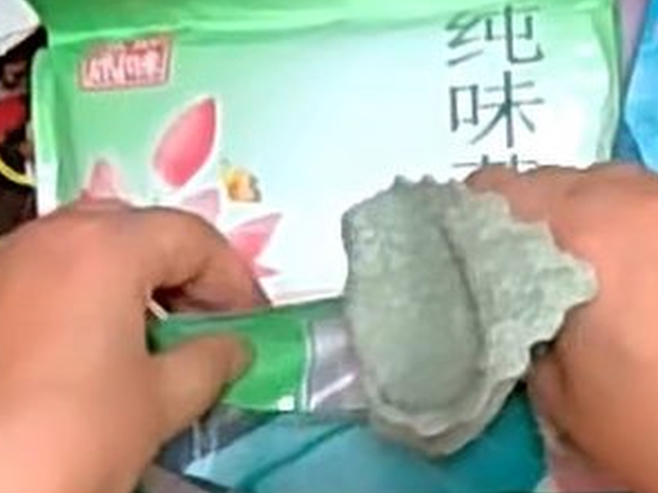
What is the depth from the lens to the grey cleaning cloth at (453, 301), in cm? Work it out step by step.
Opposite edges: (446, 181), (446, 457)
Actual span across the view ≈ 7.1 cm
Apparent span = 457 − 181 = 276 px
Focal length ≈ 1600 px
Distance from the camera = focal length × actual span / apparent span = 1600 × 7.1 / 276 = 41.2 cm
